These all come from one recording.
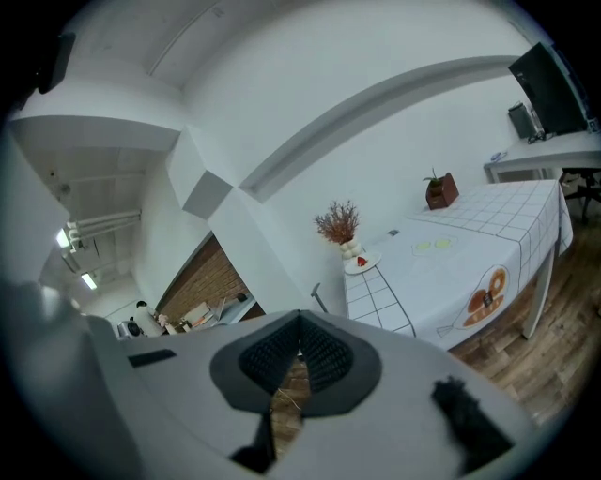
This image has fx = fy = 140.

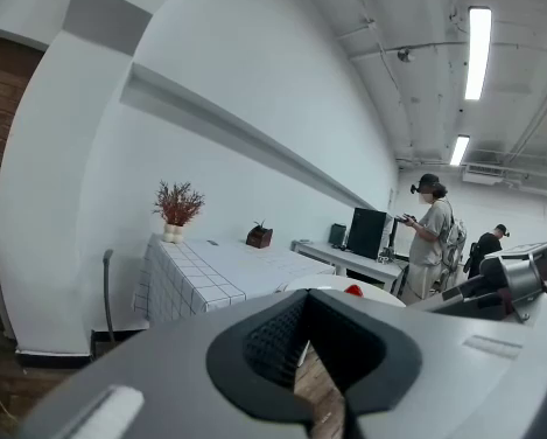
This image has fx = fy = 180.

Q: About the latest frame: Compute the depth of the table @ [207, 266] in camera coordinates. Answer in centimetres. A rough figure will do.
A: 61 cm.
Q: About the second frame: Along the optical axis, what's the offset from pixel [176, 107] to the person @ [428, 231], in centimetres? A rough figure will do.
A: 27 cm.
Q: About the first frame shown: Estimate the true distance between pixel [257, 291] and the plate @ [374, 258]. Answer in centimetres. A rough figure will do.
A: 83 cm.
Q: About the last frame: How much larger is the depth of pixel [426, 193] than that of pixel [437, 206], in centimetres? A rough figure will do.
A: 17 cm.
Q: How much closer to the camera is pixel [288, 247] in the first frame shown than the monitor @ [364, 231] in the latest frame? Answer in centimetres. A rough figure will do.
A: 58 cm.
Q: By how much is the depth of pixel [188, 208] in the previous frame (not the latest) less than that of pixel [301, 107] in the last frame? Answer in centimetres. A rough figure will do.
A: 38 cm.
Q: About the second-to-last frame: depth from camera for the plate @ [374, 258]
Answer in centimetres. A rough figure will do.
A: 50 cm.
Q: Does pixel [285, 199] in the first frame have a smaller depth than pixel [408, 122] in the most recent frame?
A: Yes.
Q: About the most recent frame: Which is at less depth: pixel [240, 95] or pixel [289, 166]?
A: Pixel [240, 95].
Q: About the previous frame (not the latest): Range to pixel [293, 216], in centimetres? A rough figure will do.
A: 94 cm.
